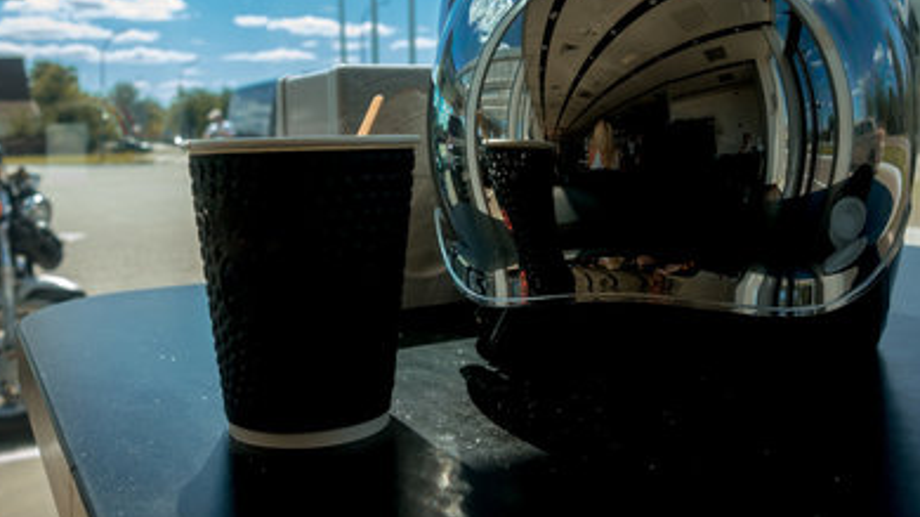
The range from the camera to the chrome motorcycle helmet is 409 millimetres.
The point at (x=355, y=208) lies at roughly 392 millimetres from the camera.
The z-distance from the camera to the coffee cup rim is 387 millimetres.
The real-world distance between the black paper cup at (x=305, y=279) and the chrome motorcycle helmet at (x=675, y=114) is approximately 166 millimetres.
